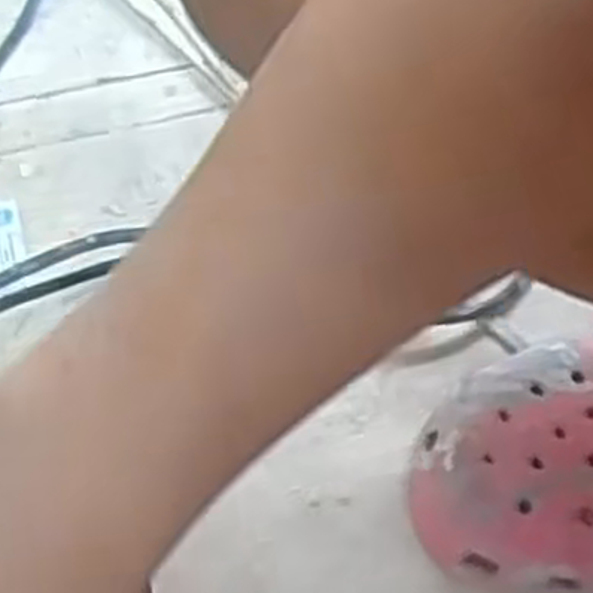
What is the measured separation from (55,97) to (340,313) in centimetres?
42.4

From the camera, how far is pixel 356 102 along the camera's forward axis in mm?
232

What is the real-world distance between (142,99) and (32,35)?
7.7 cm

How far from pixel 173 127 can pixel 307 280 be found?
0.394m

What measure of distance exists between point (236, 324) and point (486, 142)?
6.3cm

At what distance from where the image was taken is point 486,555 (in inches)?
19.28

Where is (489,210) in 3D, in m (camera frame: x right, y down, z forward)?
(0.040, -0.018, 0.238)

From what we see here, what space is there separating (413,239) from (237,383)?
0.047 m

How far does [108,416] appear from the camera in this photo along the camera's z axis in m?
0.245

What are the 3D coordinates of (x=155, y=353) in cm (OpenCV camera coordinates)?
(-2.9, 1.1, 24.5)

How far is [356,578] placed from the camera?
1.682 feet

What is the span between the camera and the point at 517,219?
0.243m

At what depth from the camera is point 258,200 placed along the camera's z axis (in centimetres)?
24.2

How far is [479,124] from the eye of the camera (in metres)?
0.228

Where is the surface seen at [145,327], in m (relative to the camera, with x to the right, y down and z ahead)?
(-0.031, 0.006, 0.245)

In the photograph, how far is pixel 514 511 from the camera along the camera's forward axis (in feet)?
1.605

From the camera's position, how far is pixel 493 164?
0.761 feet
